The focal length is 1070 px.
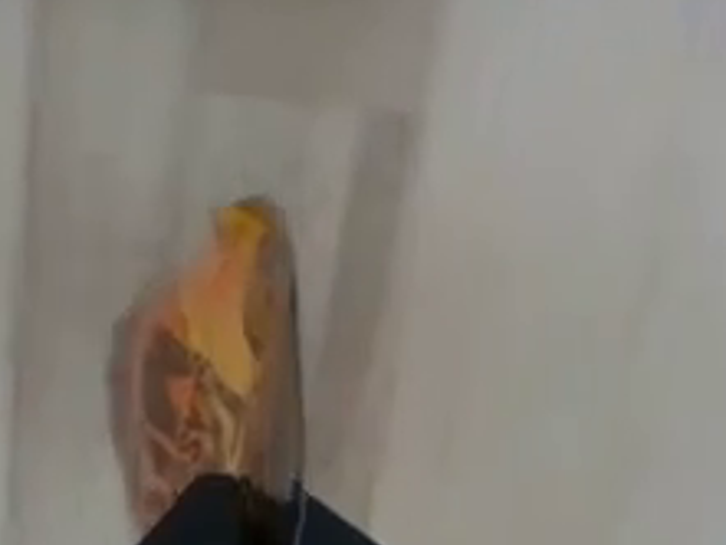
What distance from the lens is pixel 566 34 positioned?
0.728 feet

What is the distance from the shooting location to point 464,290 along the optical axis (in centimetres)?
22.5

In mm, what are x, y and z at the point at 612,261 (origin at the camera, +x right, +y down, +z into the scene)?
(48, -2, 229)

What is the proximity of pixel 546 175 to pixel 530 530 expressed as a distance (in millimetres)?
74

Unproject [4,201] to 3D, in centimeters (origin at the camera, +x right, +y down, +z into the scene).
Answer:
(-7.3, -1.5, 20.8)

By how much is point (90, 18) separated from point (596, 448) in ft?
0.445

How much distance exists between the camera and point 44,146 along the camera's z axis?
0.684 feet

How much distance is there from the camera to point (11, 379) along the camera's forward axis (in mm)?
213

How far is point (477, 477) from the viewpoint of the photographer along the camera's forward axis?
0.230 m

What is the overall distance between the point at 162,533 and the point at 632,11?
16.8 cm

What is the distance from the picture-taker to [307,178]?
0.713 ft

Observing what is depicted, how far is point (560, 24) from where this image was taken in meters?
0.221

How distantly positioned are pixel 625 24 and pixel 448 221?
50mm

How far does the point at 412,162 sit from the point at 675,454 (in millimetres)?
82

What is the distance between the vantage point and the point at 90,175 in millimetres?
211

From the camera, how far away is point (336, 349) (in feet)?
0.730

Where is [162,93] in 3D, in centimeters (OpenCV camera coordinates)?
(-4.0, -3.6, 21.1)

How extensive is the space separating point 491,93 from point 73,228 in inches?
3.42
